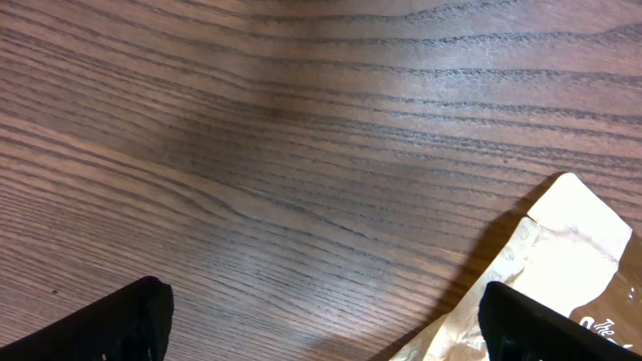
> Distance of the packet at column 558, row 259 from the gripper fingertips in cm?
13.0
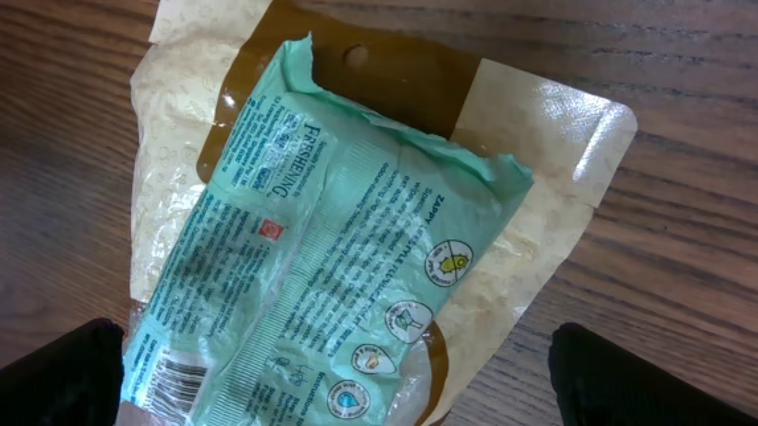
> Distance of the barcode from the gripper fingertips in cm?
5.6
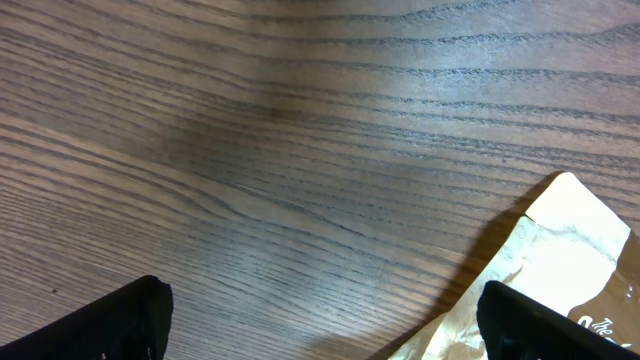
> Distance of the packet at column 554, row 261 from the gripper fingertips in cm?
13.0
